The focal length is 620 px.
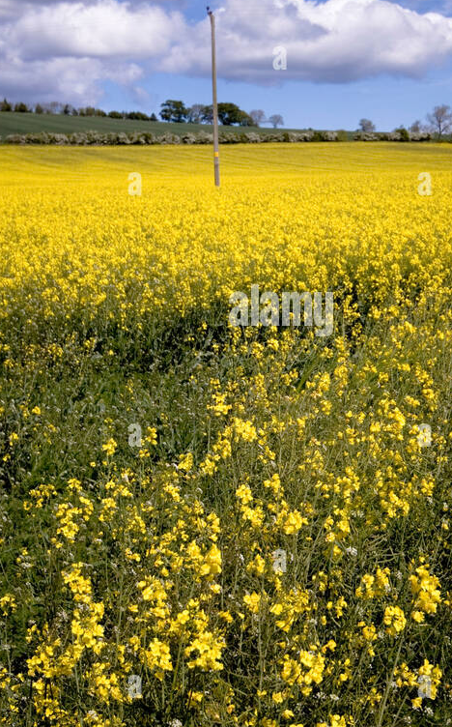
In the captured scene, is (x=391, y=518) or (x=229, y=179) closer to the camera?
(x=391, y=518)

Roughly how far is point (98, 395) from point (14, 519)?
2.37 meters

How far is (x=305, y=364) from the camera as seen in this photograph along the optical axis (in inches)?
322

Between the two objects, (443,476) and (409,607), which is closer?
(409,607)

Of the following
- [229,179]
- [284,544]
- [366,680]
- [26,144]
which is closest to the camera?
[366,680]

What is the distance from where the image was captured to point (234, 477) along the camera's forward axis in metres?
5.32

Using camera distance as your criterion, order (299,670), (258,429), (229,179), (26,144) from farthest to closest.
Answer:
1. (26,144)
2. (229,179)
3. (258,429)
4. (299,670)

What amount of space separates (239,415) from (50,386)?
8.85 ft

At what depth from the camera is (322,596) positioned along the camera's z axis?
13.9 ft

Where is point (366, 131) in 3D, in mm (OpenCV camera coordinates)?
(15018, -24683, 64843)

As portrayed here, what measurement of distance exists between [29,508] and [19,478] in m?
0.70

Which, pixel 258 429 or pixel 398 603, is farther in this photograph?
pixel 258 429

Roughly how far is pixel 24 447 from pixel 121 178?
3099 centimetres

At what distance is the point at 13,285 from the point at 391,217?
9.95 m

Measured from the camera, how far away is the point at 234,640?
400cm

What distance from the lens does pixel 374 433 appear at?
5754 millimetres

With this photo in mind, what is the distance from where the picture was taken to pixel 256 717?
3236 millimetres

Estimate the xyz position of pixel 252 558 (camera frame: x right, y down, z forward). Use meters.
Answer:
(0.19, 1.36, 4.38)

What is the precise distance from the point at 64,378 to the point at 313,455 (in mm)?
4025

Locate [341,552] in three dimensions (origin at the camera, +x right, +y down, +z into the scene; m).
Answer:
(0.82, 1.34, 4.38)

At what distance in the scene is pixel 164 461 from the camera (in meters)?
5.84

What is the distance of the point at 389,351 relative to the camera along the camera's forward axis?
7.83 m

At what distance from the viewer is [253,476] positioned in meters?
5.31
